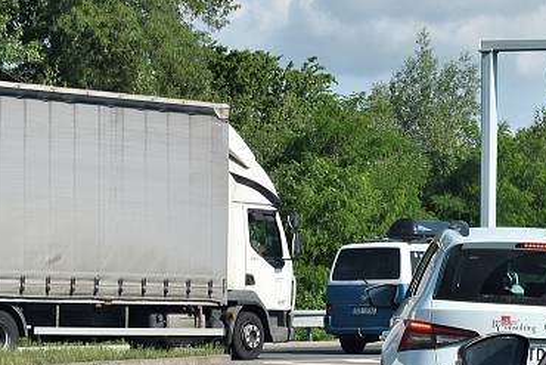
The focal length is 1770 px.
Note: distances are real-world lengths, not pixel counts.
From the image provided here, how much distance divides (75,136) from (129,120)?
1.08 metres

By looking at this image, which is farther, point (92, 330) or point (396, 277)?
point (396, 277)

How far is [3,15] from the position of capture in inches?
1866

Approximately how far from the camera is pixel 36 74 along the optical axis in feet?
174

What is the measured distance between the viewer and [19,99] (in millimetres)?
26327

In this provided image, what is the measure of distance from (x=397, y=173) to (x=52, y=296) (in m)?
45.0

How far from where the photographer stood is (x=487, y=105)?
75.1ft

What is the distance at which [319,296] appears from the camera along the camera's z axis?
2168 inches

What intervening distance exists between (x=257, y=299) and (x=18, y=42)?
64.7 feet

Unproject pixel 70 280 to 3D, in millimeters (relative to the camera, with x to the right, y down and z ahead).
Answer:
(-3070, 1474, 26815)

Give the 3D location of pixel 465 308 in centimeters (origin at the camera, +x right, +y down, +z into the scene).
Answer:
(114, 74, 1041)

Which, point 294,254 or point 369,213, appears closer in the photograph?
point 294,254

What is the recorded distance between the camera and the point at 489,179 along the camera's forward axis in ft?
74.8

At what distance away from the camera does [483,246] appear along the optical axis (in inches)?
417

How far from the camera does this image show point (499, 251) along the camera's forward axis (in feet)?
34.8

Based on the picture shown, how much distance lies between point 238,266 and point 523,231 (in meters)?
18.2

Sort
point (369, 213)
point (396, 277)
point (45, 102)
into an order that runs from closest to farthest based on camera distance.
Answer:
point (45, 102) < point (396, 277) < point (369, 213)

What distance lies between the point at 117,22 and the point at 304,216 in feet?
33.4

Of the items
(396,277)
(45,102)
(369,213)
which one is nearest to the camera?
(45,102)

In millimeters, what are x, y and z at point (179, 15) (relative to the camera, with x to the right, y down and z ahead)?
(-3084, -5491, 58386)

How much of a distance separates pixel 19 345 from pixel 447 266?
16.7 m

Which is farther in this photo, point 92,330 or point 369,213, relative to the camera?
point 369,213

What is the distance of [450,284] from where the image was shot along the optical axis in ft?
34.6
